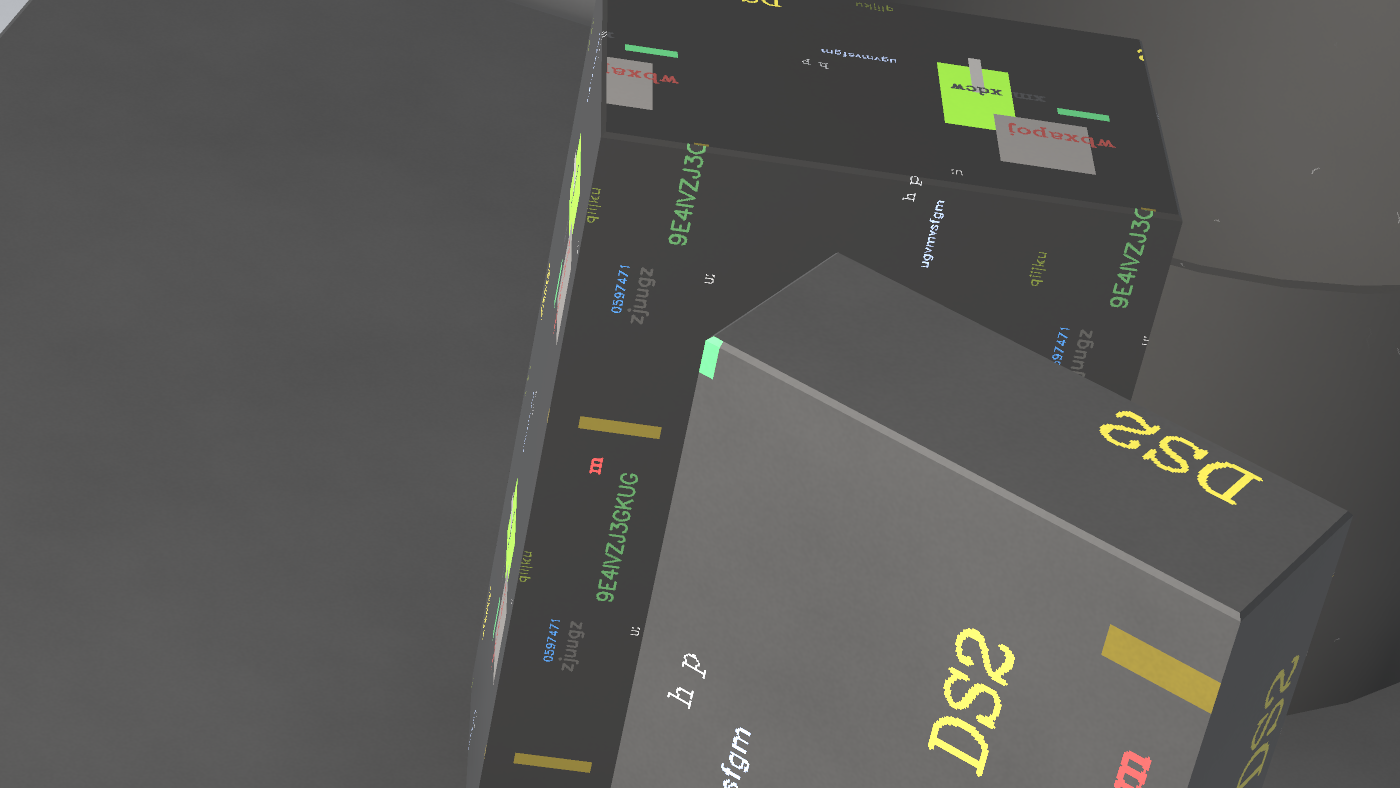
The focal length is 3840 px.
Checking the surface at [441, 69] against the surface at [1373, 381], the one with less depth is the surface at [1373, 381].
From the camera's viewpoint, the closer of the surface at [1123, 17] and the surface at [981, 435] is the surface at [981, 435].
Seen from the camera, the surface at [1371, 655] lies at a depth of 0.854 metres.
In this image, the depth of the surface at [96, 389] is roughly 0.874 metres.
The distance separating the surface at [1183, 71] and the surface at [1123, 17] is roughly 0.021 metres.
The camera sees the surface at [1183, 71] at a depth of 0.970 metres.
